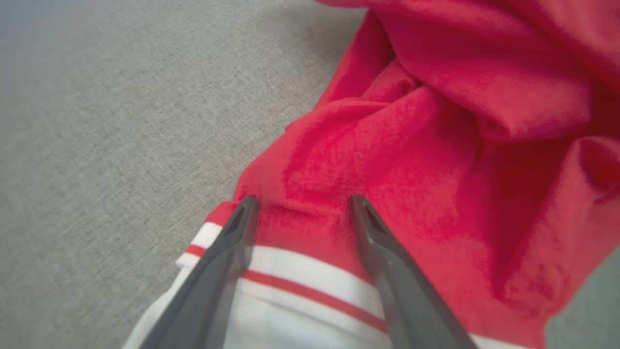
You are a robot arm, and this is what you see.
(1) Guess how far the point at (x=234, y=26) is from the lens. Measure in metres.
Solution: 0.158
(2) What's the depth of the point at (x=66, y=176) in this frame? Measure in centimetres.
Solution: 10.3
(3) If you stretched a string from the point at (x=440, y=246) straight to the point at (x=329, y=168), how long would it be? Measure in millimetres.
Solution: 56
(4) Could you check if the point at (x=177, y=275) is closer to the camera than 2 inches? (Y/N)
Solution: N
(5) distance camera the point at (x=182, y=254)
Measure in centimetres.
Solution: 9.5
